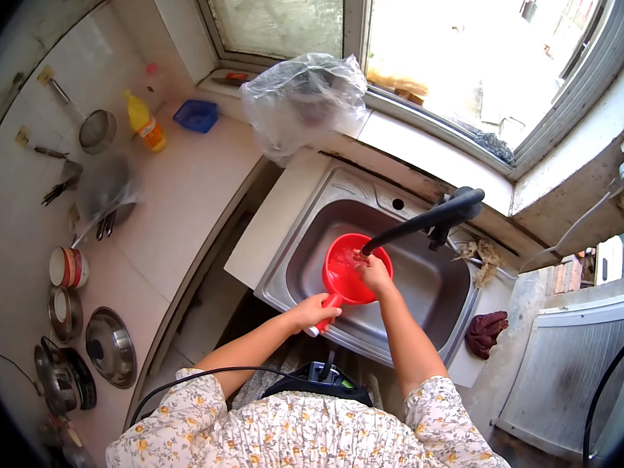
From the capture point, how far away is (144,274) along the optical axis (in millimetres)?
608

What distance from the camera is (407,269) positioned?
0.758 meters

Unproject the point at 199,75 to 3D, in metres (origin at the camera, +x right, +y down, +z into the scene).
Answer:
(-0.383, -0.512, 0.608)

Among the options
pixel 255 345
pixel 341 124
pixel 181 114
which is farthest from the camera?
pixel 181 114

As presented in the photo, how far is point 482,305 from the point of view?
0.500 meters

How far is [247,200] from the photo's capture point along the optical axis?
41.56 inches

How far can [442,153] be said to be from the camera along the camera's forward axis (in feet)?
1.654

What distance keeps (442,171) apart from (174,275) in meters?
0.750

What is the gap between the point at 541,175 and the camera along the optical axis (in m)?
0.337

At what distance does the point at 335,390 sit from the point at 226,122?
2.747 feet

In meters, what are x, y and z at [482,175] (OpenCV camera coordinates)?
(0.422, -0.140, 0.477)

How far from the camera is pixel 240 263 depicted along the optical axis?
1.947ft

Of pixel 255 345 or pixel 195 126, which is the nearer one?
pixel 255 345

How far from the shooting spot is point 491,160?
18.29 inches

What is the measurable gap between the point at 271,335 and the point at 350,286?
0.281 metres

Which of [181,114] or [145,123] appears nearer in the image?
[145,123]

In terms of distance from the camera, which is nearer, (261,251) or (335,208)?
(261,251)

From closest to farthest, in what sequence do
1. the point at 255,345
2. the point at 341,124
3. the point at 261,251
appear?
the point at 255,345 < the point at 341,124 < the point at 261,251

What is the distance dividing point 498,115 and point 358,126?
2822 mm

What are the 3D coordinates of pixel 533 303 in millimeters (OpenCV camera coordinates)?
(1575, 545, 1126)

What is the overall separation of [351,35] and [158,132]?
0.658 m

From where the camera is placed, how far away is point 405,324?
384 millimetres

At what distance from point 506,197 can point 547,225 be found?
0.452ft
